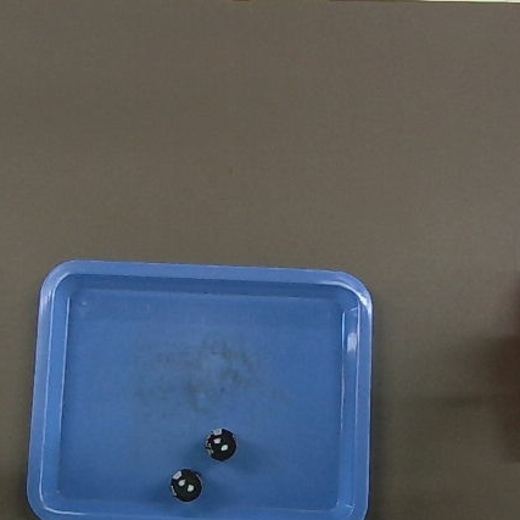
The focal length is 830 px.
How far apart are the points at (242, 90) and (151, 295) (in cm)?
24.2
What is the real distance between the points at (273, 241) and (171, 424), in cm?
21.8
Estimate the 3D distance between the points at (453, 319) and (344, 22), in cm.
33.8
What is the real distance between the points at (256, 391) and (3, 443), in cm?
26.3
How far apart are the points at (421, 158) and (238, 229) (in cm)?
20.9
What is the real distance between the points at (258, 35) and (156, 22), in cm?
11.0
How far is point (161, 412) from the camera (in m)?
0.848
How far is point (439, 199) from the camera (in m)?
0.877
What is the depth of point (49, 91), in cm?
88.9
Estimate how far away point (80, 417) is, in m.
0.849
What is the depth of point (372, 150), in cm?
88.2
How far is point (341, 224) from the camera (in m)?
0.877
